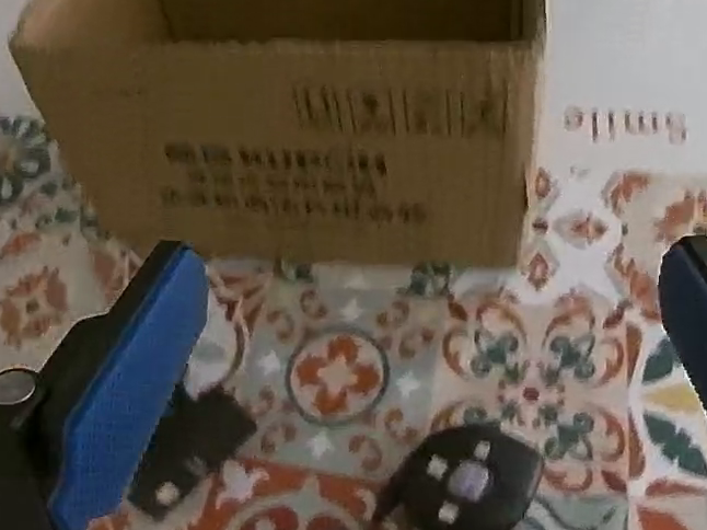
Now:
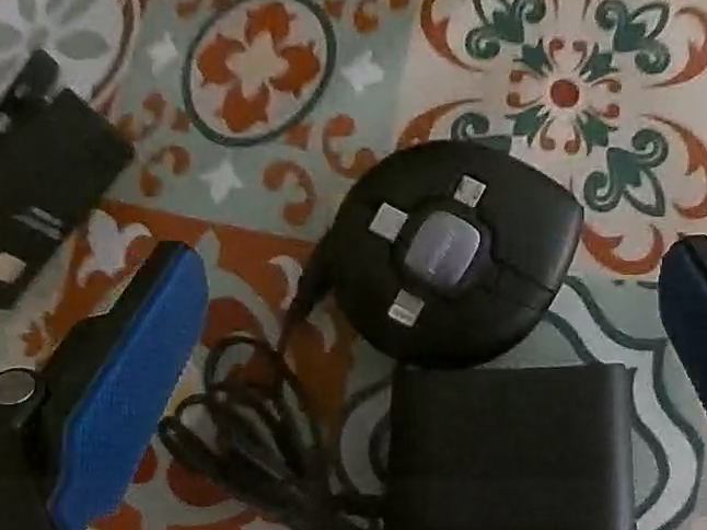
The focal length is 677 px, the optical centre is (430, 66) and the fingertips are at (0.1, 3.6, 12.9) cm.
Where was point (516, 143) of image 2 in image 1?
[503, 423]
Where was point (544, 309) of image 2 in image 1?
[523, 513]
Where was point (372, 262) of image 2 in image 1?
[428, 488]
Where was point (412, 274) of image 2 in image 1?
[451, 493]
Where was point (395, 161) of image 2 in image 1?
[435, 436]
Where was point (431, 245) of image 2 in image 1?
[462, 478]
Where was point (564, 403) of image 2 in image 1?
out of view
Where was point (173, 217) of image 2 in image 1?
[287, 467]
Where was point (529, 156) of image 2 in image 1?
[511, 429]
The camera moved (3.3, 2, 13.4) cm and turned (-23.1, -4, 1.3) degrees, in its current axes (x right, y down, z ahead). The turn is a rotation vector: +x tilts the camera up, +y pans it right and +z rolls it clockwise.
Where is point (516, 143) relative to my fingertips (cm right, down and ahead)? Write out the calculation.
In image 1: (503, 423)
Lens distortion: too large to triangulate
Depth ≈ 18.2 cm
Right of the camera = (x - centre x) · depth / focal length = (516 - 430) · 18.2 / 677 = 2.3 cm
Down from the camera = (y - centre y) · depth / focal length = (143 - 66) · 18.2 / 677 = 2.1 cm
From the fingertips = (right, down, depth) - fingertips = (2.3, 2.1, 18.2) - (0.1, 3.6, 12.9) = (2.2, -1.5, 5.3) cm
Between the fingers? no
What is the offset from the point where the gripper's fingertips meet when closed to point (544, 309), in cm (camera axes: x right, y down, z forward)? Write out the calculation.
In image 1: (523, 513)
Lens distortion: too large to triangulate
Depth ≈ 14.3 cm
Right of the camera ≈ 2.6 cm
Down from the camera ≈ 5.4 cm
From the fingertips = (right, down, depth) - fingertips = (2.6, 5.4, 14.3) - (0.1, 3.6, 12.9) = (2.5, 1.8, 1.4) cm
Between the fingers? no
